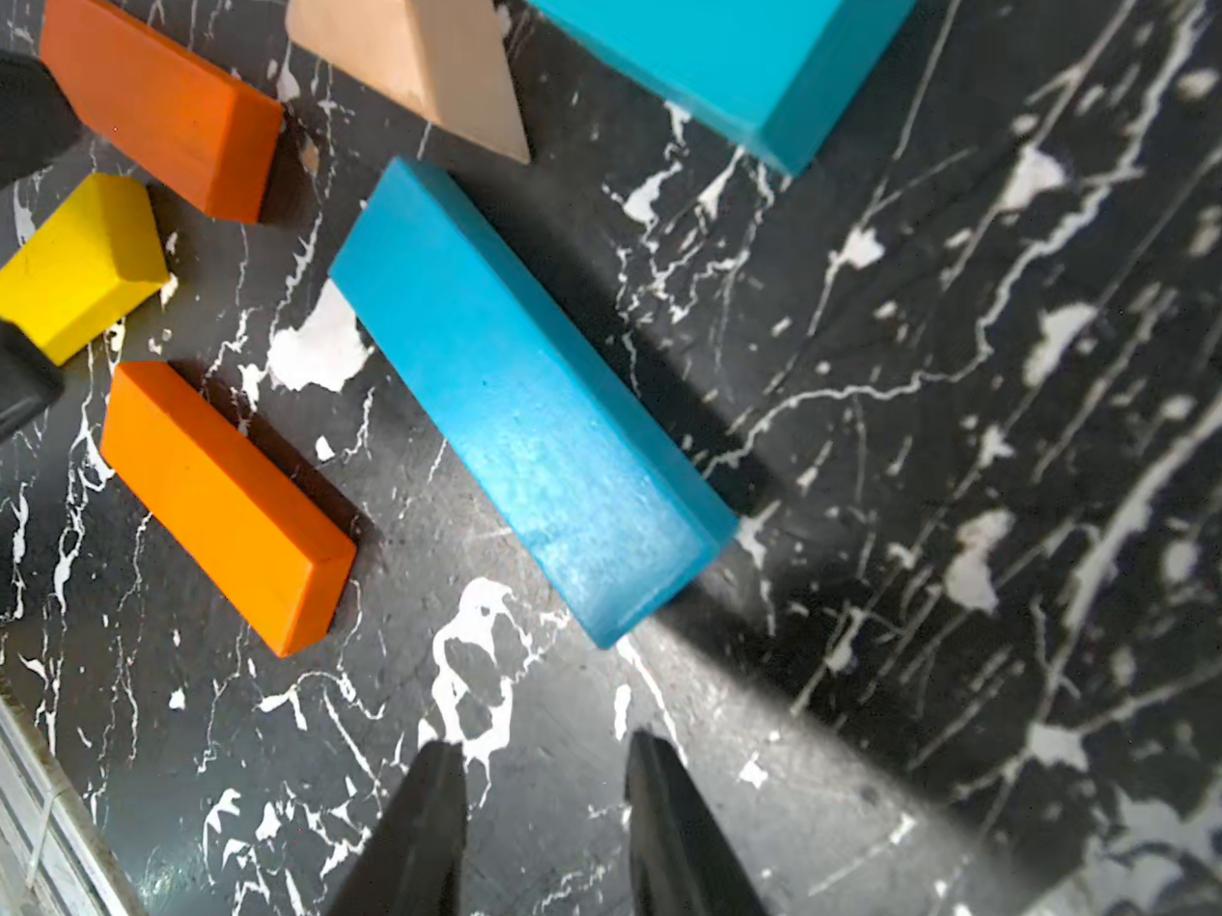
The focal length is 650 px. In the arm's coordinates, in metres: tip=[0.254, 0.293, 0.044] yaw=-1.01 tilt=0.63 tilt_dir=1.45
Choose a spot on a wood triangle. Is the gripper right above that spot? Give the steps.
Wood triangle: at (392, 11)
Going straight down, the gripper lands at: (638, 674)
Error right in the picture: about -0.031 m
Error up in the picture: about 0.107 m
Picture right, in the arm's axes = (cos(yaw), sin(yaw)) = (cos(-1.01), sin(-1.01)) = (0.532, -0.847)
Picture up, in the arm's axes = (-sin(yaw), cos(yaw)) = (0.847, 0.532)
Move = error right * picture right + error up * picture up = -0.031 * (0.532, -0.847) + 0.107 * (0.847, 0.532) = (0.074, 0.083) m
Target = tip + move = (0.254, 0.293) + (0.074, 0.083) = (0.328, 0.376) m
Length of the move = sqrt(0.074^2 + 0.083^2) = 0.111 m
Lined up (within 0.02 m)? 0.111 >= 0.02, so no
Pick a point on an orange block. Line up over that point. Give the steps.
Orange block: at (257, 533)
Going straight down, the gripper lands at: (638, 674)
Error right in the picture: about -0.092 m
Error up in the picture: about 0.015 m
Picture right, in the arm's axes = (cos(yaw), sin(yaw)) = (cos(-1.01), sin(-1.01)) = (0.532, -0.847)
Picture up, in the arm's axes = (-sin(yaw), cos(yaw)) = (0.847, 0.532)
Move = error right * picture right + error up * picture up = -0.092 * (0.532, -0.847) + 0.015 * (0.847, 0.532) = (-0.036, 0.086) m
Target = tip + move = (0.254, 0.293) + (-0.036, 0.086) = (0.218, 0.379) m
Length of the move = sqrt((-0.036)^2 + 0.086^2) = 0.093 m
Lined up already (within 0.02 m)? 0.093 >= 0.02, so no
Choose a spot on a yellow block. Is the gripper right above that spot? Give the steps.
Yellow block: at (83, 271)
Going straight down, the gripper lands at: (638, 674)
Error right in the picture: about -0.163 m
Error up in the picture: about 0.077 m
Picture right, in the arm's axes = (cos(yaw), sin(yaw)) = (cos(-1.01), sin(-1.01)) = (0.532, -0.847)
Picture up, in the arm's axes = (-sin(yaw), cos(yaw)) = (0.847, 0.532)
Move = error right * picture right + error up * picture up = -0.163 * (0.532, -0.847) + 0.077 * (0.847, 0.532) = (-0.021, 0.179) m
Target = tip + move = (0.254, 0.293) + (-0.021, 0.179) = (0.233, 0.472) m
Length of the move = sqrt((-0.021)^2 + 0.179^2) = 0.180 m
Lined up (within 0.02 m)? 0.180 >= 0.02, so no
